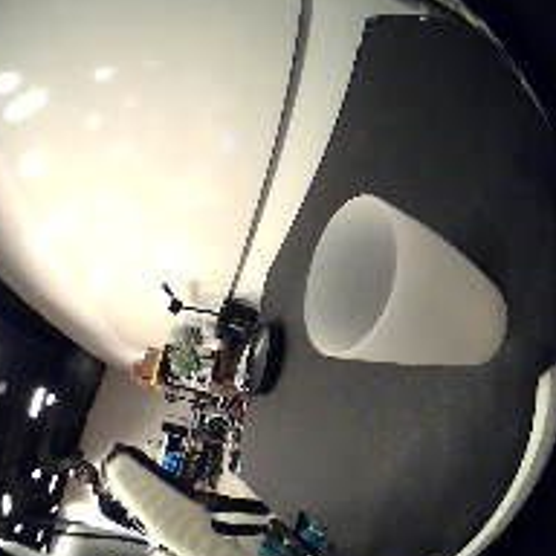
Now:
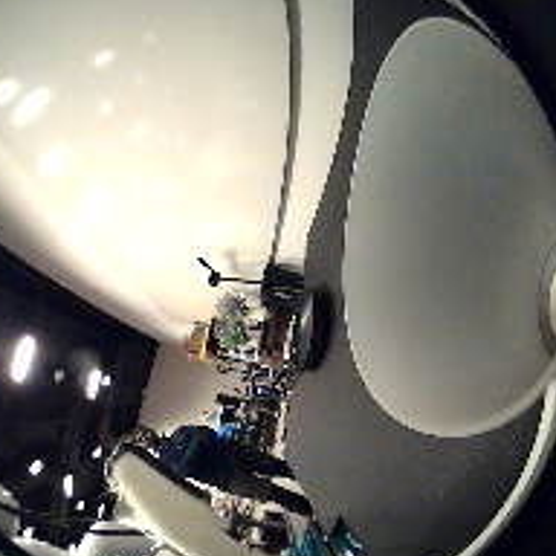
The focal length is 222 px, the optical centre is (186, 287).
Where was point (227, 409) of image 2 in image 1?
[172, 438]
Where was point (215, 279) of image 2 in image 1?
[176, 306]
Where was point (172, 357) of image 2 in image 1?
[120, 381]
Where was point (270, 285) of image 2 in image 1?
[226, 317]
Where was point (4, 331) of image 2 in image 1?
out of view
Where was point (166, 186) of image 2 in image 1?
[144, 212]
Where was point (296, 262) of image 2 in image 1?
[253, 297]
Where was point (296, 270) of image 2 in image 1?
[252, 305]
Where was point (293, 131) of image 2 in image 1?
[268, 182]
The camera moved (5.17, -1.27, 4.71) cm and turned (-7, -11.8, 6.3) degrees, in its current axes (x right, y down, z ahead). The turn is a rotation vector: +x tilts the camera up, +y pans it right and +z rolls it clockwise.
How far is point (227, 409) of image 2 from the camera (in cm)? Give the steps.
Match in image 1: (172, 438)
Lens distortion: too large to triangulate
Depth ≈ 531.4 cm
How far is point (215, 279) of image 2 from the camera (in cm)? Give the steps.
Match in image 1: (176, 306)
Lens distortion: small
With the camera's turn undone = (176, 306) rotated by (7, 11.8, -6.3) degrees = (223, 277)
Parallax in x = 223 - 215 = 8 px, too small to triangulate
Depth ≈ 139.1 cm
